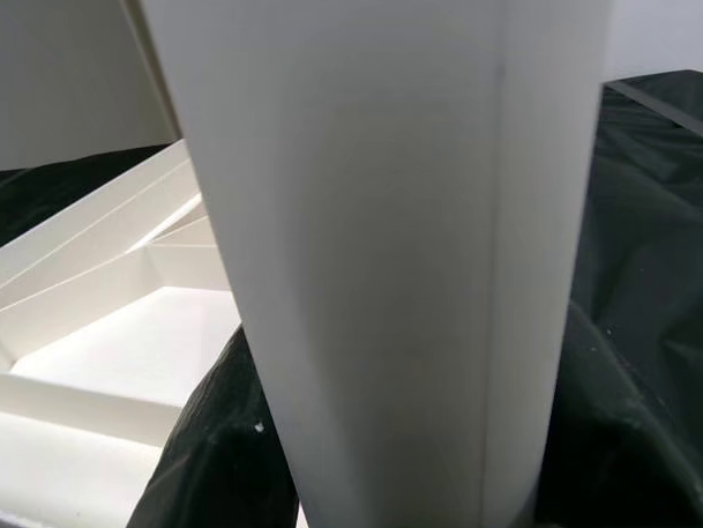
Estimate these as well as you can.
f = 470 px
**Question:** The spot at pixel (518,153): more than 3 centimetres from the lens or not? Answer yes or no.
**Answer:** yes

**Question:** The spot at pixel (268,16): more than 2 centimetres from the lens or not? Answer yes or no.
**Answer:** yes

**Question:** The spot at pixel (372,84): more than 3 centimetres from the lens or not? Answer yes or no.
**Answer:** yes

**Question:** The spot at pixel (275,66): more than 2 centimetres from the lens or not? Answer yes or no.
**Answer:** yes

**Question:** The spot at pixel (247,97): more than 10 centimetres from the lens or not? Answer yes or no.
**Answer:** no

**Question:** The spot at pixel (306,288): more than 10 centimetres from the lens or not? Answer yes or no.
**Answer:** no

